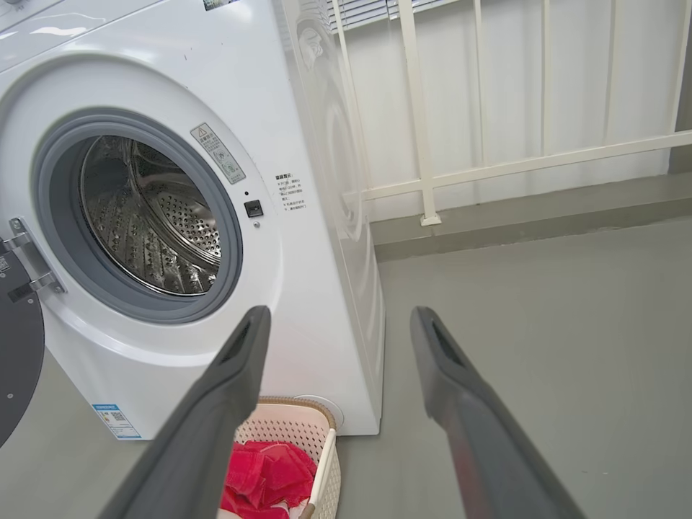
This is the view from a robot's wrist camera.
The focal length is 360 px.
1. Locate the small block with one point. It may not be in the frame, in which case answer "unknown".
unknown
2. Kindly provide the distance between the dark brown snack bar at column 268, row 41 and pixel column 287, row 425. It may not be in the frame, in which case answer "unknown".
unknown
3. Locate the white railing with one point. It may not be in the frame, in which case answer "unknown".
column 517, row 166
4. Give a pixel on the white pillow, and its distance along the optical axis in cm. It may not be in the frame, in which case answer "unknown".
unknown
